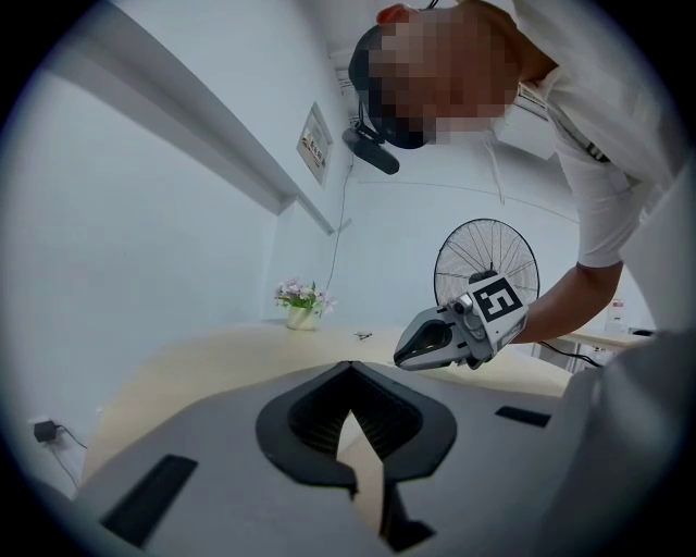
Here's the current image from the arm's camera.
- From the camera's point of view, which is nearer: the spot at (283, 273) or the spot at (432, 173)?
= spot at (283, 273)
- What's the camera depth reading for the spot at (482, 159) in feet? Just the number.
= 5
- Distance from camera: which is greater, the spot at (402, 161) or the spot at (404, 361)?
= spot at (402, 161)
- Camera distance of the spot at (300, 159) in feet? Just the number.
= 3
